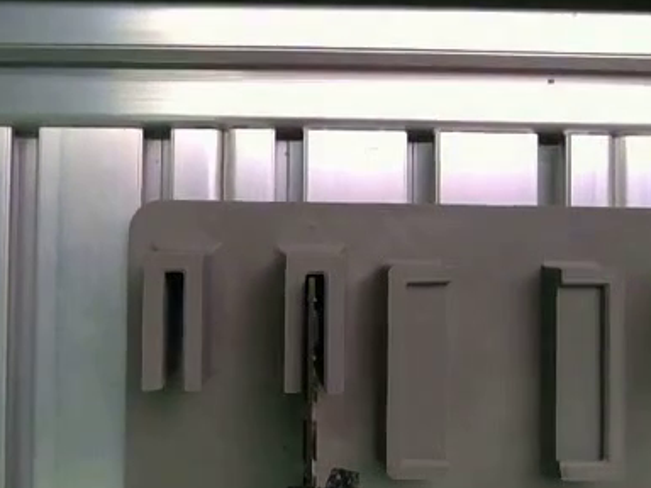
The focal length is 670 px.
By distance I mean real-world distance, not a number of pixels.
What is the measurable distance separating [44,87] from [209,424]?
0.111m

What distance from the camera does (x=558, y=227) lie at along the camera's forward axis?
0.661 feet

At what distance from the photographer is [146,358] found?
16.8 cm

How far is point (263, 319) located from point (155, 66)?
82 mm

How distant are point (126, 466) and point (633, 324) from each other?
0.153 m

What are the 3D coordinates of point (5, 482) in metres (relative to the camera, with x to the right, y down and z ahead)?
(-0.095, 0.071, 0.193)

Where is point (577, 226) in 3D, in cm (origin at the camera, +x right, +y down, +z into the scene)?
(7.3, -0.5, 20.2)

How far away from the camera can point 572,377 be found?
0.632ft

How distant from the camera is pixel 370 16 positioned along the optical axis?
0.659ft

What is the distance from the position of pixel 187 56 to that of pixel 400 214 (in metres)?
0.079

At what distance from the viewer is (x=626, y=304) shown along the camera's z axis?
0.668 ft

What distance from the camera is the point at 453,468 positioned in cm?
19.9

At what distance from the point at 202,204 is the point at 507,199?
91 mm

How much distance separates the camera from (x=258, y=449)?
19.4 cm

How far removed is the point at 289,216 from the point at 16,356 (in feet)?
0.300

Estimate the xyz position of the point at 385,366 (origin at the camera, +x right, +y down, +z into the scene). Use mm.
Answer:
(16, 34, 188)

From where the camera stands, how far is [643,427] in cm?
20.5

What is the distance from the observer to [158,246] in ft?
0.625
